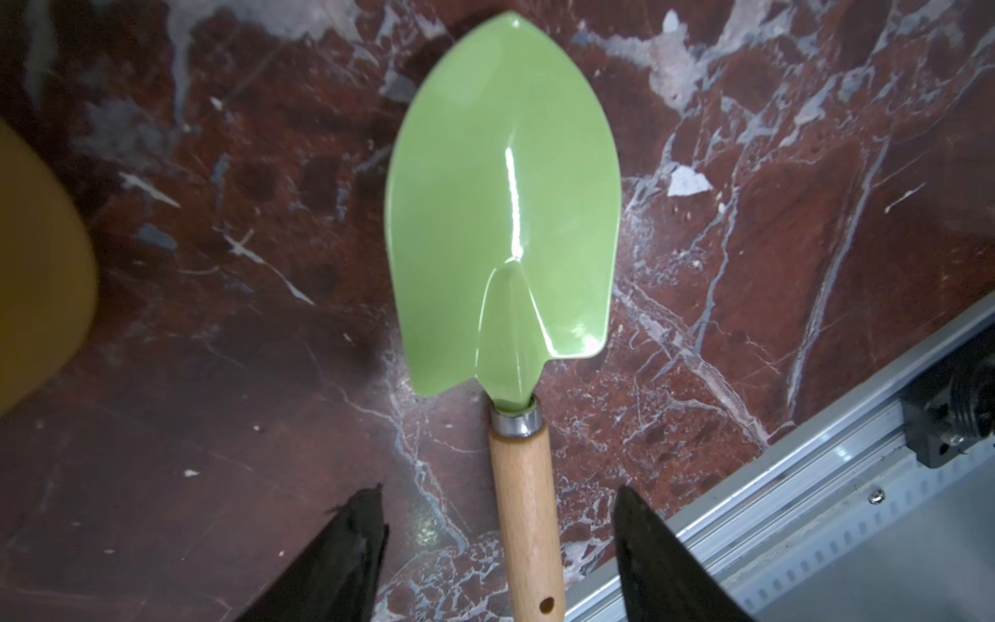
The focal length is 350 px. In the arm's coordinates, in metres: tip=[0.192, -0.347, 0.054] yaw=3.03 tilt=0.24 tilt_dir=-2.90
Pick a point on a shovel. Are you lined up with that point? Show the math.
Shovel: pixel (502, 208)
Going straight down, the gripper lands at: (471, 406)
Error right in the image ~ 0.009 m
Error up in the image ~ 0.069 m
Image right, in the arm's axes = (cos(yaw), sin(yaw)) = (cos(3.03), sin(3.03)) = (-0.994, 0.111)
Image up, in the arm's axes = (-sin(yaw), cos(yaw)) = (-0.111, -0.994)
Move = error right * image right + error up * image up = 0.009 * (-0.994, 0.111) + 0.069 * (-0.111, -0.994) = (-0.017, -0.068) m
Goal = tip + move = (0.192, -0.347) + (-0.017, -0.068) = (0.175, -0.415) m
Length of the move = sqrt((-0.017)**2 + (-0.068)**2) = 0.070 m
Lined up (within 0.02 m)? 0.070 >= 0.02, so no
